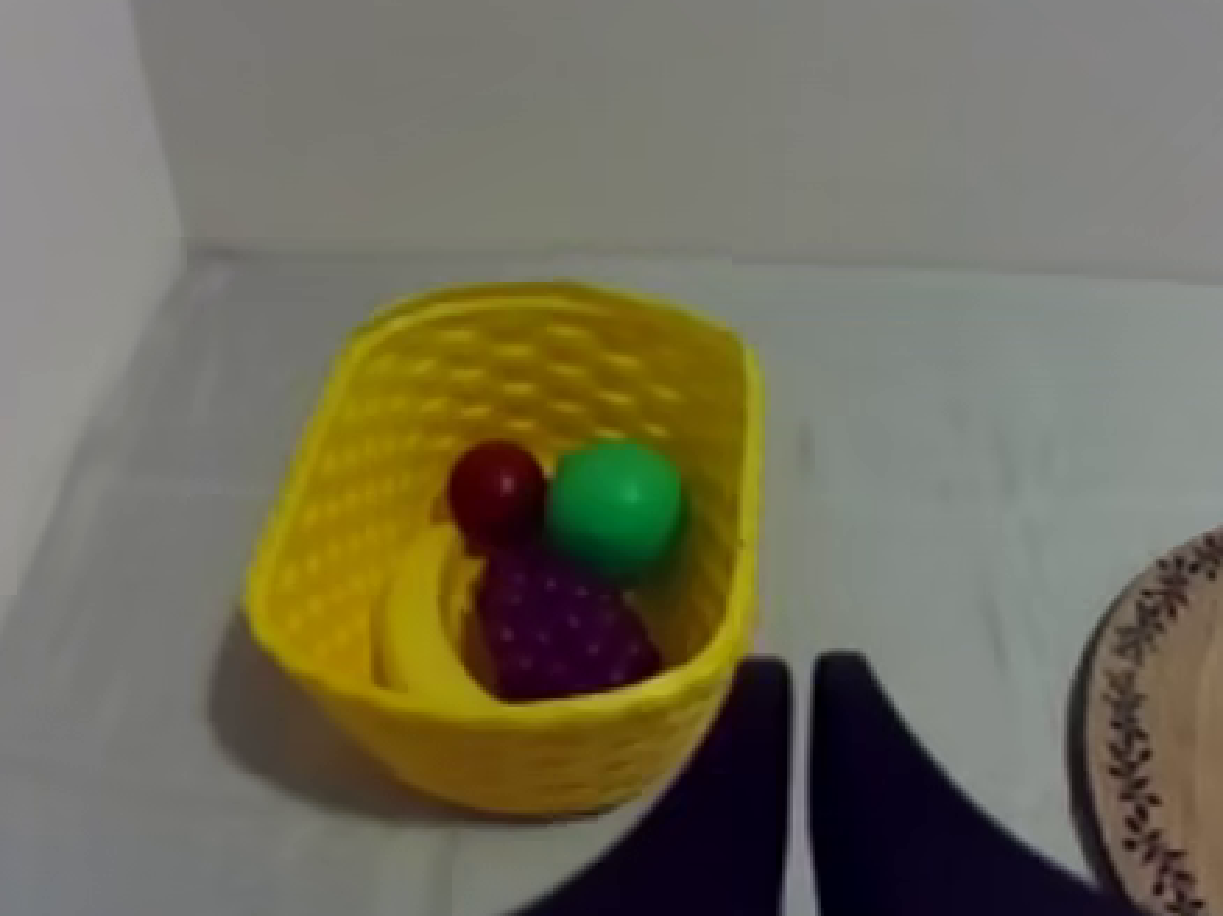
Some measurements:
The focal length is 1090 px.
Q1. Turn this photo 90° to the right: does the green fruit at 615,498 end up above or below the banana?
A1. Below

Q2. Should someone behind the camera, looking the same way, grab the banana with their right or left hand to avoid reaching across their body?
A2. Left

